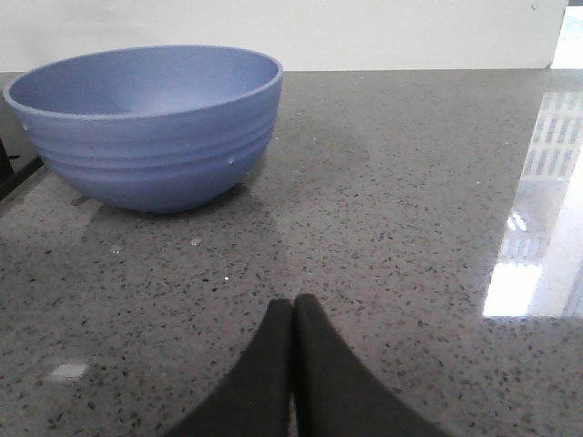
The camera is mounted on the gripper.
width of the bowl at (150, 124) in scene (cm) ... 12.1
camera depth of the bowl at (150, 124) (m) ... 0.195
